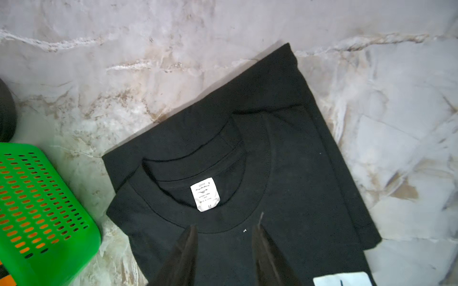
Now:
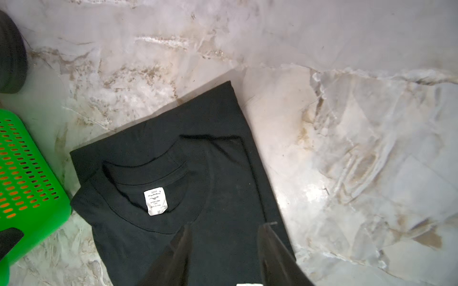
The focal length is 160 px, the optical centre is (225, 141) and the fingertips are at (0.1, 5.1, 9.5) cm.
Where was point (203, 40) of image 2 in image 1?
[163, 57]
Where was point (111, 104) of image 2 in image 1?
[93, 132]
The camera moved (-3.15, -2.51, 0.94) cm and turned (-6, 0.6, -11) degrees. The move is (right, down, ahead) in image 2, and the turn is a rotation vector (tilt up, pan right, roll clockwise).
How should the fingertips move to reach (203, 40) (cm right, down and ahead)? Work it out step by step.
Match in image 1: (163, 57)
Lens distortion: small
With the camera's turn undone = (163, 57) rotated by (6, -0.6, 11) degrees = (177, 22)
Disparity in x = 177 - 203 = -26 px
Pixels from centre = 177 - 225 = -48 px
Depth = (focal length * move right - pixels from centre * move ahead) / disparity = (160 * (-3.15) - (-48) * 0.94) / (-26) = (-504 - (-45.12)) / (-26) = -458.88 / (-26) = 17.6 cm
Right of the camera ~ -2.4 cm
Down from the camera ~ -10.4 cm
From the fingertips = (right, down, depth) - fingertips = (-2.4, -10.4, 17.6) - (0.1, 5.1, 9.5) = (-2.5, -15.5, 8.1) cm
Between the fingers? no
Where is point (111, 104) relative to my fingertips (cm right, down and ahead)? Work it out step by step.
Match in image 1: (93, 132)
Lens distortion: small
With the camera's turn undone = (93, 132) rotated by (6, -0.6, 11) degrees = (93, 89)
Disparity in x = 93 - 111 = -18 px
Pixels from centre = 93 - 225 = -132 px
Depth = (focal length * move right - pixels from centre * move ahead) / disparity = (160 * (-3.15) - (-132) * 0.94) / (-18) = (-504 - (-124.08)) / (-18) = -379.92 / (-18) = 21.1 cm
Right of the camera ~ -15.0 cm
Down from the camera ~ -4.6 cm
From the fingertips = (right, down, depth) - fingertips = (-15.0, -4.6, 21.1) - (0.1, 5.1, 9.5) = (-15.1, -9.7, 11.6) cm
Between the fingers? no
